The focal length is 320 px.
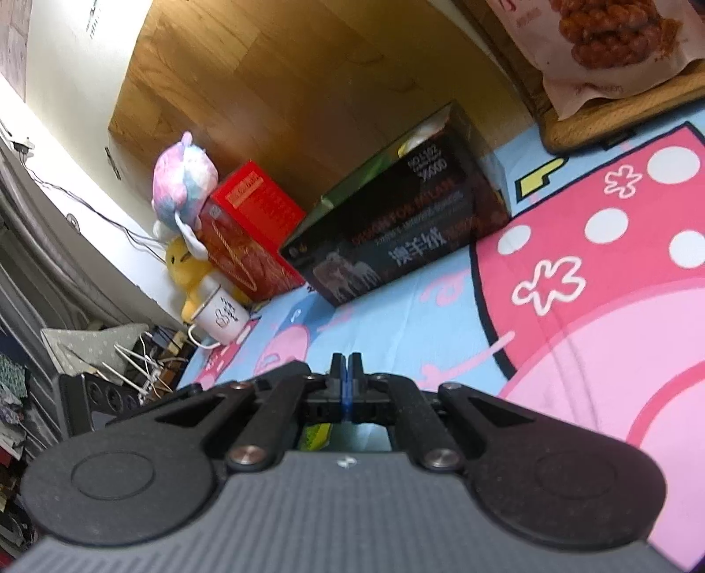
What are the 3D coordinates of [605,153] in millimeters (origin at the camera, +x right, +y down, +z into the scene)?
(187, -93, 166)

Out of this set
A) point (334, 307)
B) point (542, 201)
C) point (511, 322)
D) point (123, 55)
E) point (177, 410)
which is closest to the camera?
point (177, 410)

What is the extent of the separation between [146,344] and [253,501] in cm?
98.3

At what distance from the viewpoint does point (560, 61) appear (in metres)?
0.195

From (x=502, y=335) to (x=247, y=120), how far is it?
473 mm

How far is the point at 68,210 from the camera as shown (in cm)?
68.2

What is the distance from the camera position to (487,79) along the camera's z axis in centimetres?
30.3

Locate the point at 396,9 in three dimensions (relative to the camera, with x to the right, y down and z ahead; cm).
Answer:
(5.7, -29.8, 26.4)

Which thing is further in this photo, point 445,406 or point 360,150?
point 360,150

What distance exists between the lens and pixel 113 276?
32.10 inches

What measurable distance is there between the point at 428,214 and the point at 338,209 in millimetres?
71

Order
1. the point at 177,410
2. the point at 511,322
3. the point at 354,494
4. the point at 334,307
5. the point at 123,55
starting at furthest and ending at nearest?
1. the point at 123,55
2. the point at 334,307
3. the point at 511,322
4. the point at 177,410
5. the point at 354,494

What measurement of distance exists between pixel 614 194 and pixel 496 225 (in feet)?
0.303

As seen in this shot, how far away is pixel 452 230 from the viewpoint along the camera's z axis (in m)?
0.233

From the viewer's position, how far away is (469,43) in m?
0.278

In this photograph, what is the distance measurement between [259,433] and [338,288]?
255mm

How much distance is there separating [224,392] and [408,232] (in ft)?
0.645

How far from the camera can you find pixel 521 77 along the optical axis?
0.276m

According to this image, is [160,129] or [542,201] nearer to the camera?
[542,201]

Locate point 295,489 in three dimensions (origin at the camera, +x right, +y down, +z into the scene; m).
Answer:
(-0.008, 0.035, 0.047)

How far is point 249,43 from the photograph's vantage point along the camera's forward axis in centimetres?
35.0

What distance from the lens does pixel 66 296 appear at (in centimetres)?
151.0

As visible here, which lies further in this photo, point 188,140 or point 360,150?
point 188,140
